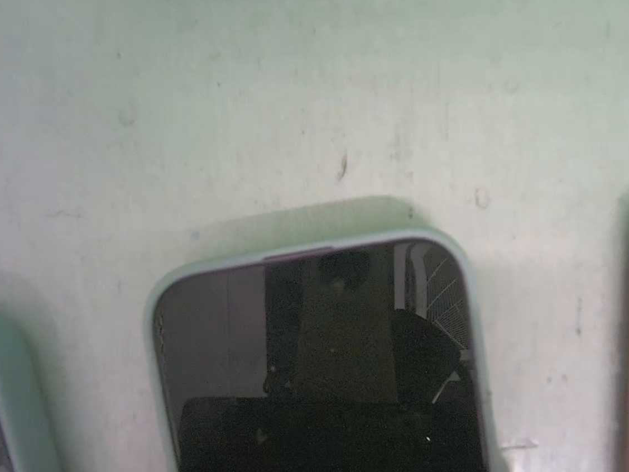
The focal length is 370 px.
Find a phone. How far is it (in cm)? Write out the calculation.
Position in the image: (316, 349)
Endpoints: (166, 455), (488, 407)
Size in pixels = √((488 - 166)² + (455 - 407)²) = 326 px
True size ≈ 7.1 cm
Distance = focal length · true size / size in pixels = 370 · 7.1 / 326 = 8.1 cm
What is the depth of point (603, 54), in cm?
8.6
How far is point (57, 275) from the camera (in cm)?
9.1
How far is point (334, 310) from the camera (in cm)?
8.2
